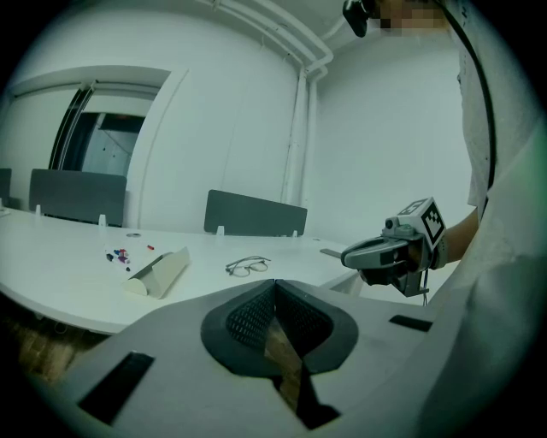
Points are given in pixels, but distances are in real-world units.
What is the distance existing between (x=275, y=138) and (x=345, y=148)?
2.183 feet

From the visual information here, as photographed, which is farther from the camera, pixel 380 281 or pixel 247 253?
pixel 247 253

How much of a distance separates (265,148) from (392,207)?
110.1cm

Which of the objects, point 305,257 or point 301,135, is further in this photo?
point 301,135

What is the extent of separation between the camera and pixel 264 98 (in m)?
0.929

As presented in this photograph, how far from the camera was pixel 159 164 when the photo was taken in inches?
22.92

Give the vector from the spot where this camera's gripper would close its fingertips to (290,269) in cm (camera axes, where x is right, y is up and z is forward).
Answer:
(4.6, -12.6, 32.3)

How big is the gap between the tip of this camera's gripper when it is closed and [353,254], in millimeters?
128

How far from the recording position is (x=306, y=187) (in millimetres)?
1211

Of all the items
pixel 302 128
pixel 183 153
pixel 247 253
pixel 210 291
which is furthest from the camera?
pixel 302 128

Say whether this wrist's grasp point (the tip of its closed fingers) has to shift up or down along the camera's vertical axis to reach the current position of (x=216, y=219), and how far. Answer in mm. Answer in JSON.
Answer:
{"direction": "up", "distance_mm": 45}

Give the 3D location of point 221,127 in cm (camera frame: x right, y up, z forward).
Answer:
(-37.5, 64.7, 77.1)

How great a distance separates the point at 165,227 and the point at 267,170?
2.817 feet

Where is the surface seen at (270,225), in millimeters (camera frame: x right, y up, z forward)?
(-31, -56, 958)

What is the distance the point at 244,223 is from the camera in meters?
0.830

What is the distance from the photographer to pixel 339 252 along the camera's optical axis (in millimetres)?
748

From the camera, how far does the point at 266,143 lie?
100.2cm

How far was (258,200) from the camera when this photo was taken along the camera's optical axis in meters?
0.872

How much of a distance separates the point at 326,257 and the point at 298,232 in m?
0.522

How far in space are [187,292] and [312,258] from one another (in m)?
0.512

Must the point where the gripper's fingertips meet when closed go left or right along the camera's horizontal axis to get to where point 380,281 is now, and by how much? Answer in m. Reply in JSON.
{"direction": "right", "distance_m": 0.196}

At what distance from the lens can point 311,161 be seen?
4.003 feet

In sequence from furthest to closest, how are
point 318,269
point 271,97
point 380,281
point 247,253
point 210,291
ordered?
point 271,97
point 247,253
point 318,269
point 210,291
point 380,281

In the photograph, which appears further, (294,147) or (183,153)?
(294,147)

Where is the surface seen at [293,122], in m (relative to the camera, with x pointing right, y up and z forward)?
(0.192, 0.967, 1.132)

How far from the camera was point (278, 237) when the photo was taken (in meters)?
0.998

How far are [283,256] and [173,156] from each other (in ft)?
2.796
